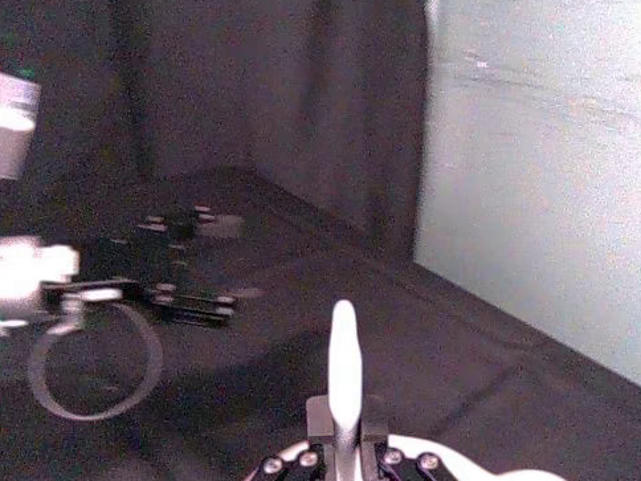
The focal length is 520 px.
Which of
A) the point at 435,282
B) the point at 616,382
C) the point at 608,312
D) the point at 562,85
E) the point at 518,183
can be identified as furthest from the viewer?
the point at 518,183

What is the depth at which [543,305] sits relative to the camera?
852 mm

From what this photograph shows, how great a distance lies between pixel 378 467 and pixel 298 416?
0.967 feet

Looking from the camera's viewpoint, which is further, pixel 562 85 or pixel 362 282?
pixel 562 85

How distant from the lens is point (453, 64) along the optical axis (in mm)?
850

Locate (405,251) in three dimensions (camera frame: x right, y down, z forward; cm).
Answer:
(16.5, 2.0, 101.7)

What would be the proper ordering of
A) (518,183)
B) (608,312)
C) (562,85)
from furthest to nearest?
(518,183), (608,312), (562,85)

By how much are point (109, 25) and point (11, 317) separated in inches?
19.98

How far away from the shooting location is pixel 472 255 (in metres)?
0.937

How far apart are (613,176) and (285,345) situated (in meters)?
0.514

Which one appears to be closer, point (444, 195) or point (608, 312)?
point (608, 312)

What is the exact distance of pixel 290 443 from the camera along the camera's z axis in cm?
38.9

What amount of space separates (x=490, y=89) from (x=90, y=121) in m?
0.611

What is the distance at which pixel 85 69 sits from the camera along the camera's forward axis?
0.713 metres

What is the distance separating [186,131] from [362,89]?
305 millimetres

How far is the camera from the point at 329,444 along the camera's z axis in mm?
138

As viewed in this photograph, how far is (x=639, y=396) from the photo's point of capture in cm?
43.1

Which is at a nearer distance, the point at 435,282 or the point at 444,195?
the point at 435,282

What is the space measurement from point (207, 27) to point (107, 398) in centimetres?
56.8

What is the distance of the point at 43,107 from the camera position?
2.315ft

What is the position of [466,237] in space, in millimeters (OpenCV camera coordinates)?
(260, -5, 936)

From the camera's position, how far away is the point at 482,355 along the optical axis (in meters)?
0.478

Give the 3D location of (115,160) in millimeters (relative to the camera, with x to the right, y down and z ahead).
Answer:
(-319, -124, 800)
